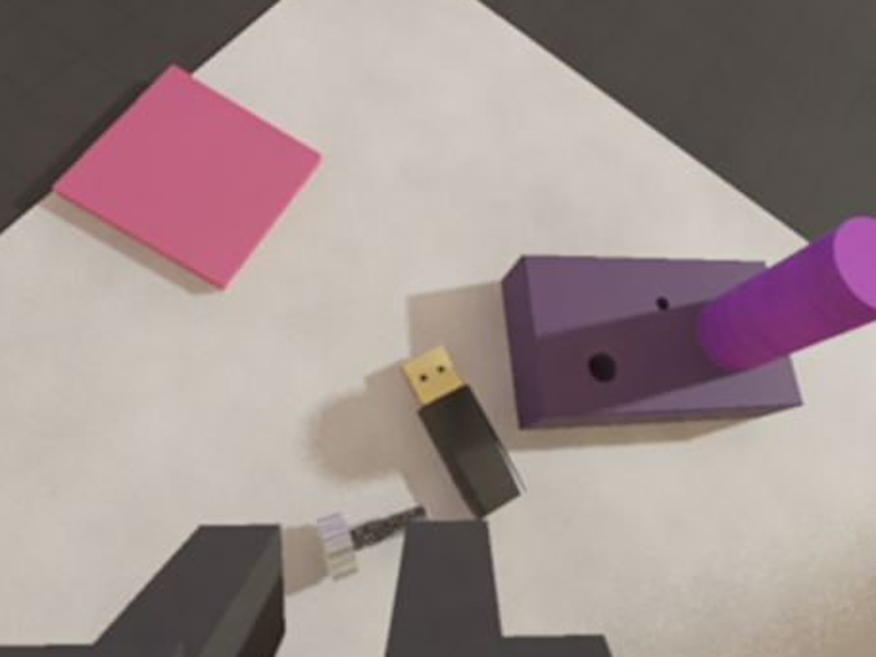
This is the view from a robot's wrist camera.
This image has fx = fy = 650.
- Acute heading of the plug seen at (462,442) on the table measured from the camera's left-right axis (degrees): 61
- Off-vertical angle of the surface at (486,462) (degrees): 90
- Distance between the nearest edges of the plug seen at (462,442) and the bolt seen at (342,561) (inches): 0.4
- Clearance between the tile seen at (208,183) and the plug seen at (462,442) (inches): 1.9
